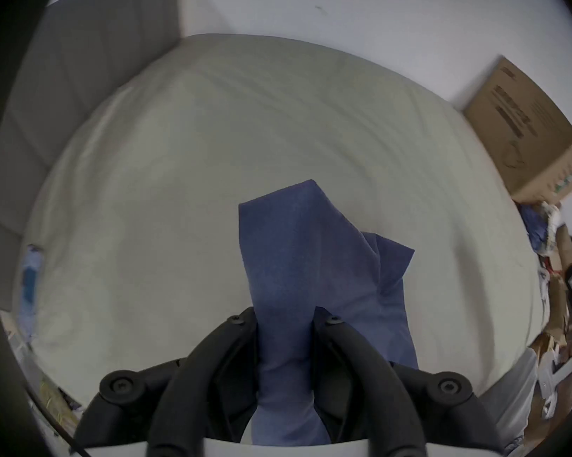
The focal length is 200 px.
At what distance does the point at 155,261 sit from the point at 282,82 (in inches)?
18.71

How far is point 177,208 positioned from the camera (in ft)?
0.792

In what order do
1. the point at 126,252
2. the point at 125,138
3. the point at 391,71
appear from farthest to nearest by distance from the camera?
the point at 391,71 > the point at 125,138 > the point at 126,252

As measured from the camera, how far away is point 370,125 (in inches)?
15.16

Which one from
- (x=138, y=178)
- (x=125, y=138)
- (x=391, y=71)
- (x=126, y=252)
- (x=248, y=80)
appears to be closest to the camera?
(x=126, y=252)

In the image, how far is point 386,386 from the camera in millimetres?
44

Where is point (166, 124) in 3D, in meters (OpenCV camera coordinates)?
(-0.228, -0.197, 0.301)

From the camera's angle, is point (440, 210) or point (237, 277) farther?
point (440, 210)

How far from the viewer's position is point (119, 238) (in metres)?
0.210

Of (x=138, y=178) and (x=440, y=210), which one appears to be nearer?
(x=138, y=178)

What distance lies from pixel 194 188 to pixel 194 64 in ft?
1.590

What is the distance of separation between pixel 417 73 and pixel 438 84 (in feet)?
0.495

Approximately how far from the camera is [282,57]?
19.49 inches

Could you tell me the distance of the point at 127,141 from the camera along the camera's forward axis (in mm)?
274

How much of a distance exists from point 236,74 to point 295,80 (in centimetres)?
15.5

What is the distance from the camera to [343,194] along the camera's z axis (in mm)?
290

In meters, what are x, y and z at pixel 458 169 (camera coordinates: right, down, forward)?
(0.483, -0.161, 0.404)

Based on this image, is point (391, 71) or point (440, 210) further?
point (391, 71)

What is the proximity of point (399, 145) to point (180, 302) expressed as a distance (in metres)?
0.496

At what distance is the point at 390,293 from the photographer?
233mm

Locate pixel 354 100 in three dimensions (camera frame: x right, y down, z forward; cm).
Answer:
(17.9, -33.3, 42.7)

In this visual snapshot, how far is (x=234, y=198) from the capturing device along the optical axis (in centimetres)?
26.0

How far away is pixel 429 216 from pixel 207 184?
0.380 meters
